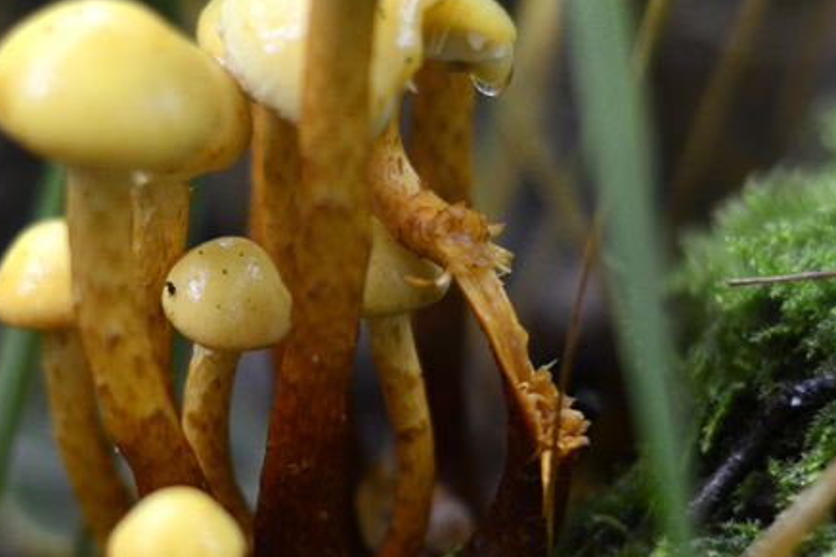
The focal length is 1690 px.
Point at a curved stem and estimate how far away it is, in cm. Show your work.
Pixel: (123, 332)
Endpoints: (81, 167), (157, 485)
Size in the image = √((157 − 81)² + (485 − 167)²) = 327 px
True size ≈ 3.6 cm
Depth = focal length × true size / size in the image = 1690 × 3.6 / 327 = 18.6 cm
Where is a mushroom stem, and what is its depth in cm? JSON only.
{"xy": [324, 318], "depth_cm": 18.3}
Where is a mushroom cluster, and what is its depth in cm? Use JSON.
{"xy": [291, 94], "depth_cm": 17.5}
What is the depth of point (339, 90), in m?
0.168
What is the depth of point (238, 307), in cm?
18.3
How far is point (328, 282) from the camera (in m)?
0.180
